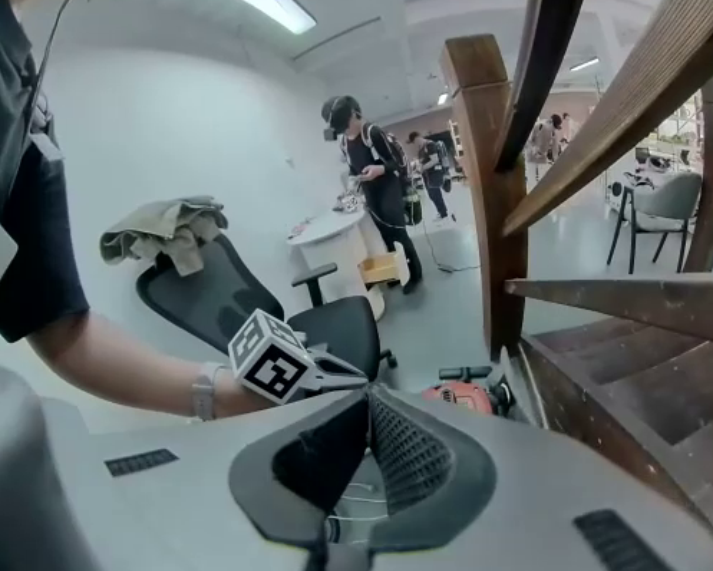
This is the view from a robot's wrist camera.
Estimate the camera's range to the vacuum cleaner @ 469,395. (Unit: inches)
20.0 inches
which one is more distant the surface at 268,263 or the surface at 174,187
the surface at 268,263
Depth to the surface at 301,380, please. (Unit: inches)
9.5 inches
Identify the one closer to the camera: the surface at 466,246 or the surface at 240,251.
the surface at 240,251
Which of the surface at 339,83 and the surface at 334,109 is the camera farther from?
the surface at 339,83
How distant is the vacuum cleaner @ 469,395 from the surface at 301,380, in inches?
19.3 inches
